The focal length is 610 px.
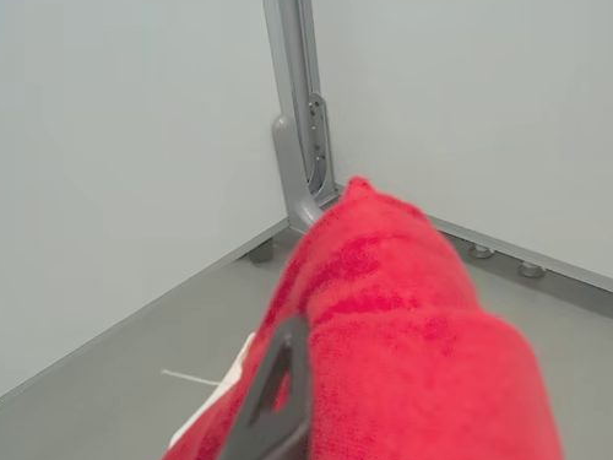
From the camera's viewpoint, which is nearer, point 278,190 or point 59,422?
point 59,422

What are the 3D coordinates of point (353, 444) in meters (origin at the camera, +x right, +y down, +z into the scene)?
(0.006, 0.026, 0.072)

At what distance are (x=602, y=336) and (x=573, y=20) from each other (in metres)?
0.403

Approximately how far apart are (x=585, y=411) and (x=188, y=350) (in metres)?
0.541

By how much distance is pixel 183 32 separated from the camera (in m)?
0.765

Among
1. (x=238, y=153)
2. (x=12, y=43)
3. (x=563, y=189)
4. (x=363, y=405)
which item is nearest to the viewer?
(x=363, y=405)

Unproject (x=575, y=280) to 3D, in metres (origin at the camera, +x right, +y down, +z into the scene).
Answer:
(0.402, 0.076, 0.901)

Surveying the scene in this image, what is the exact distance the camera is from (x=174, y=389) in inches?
32.43

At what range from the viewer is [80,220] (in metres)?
0.745

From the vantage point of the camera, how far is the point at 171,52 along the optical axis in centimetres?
76.0

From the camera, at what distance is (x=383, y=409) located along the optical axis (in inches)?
2.94

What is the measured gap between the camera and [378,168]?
0.972 m

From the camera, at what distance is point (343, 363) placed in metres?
0.084

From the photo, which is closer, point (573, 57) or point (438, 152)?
point (573, 57)

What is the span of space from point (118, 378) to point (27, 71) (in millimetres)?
435

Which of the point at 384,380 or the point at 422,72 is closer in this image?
the point at 384,380

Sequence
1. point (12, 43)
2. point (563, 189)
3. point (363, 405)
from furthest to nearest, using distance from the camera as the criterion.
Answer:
1. point (563, 189)
2. point (12, 43)
3. point (363, 405)

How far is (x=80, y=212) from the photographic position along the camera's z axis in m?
0.742

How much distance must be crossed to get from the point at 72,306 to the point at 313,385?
758 millimetres

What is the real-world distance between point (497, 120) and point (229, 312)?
1.575 ft

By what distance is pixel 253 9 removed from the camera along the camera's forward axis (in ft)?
2.709

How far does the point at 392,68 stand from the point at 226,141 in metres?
0.258

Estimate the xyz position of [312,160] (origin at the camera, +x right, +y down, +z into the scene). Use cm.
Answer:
(1.0, -11.6, 103.8)
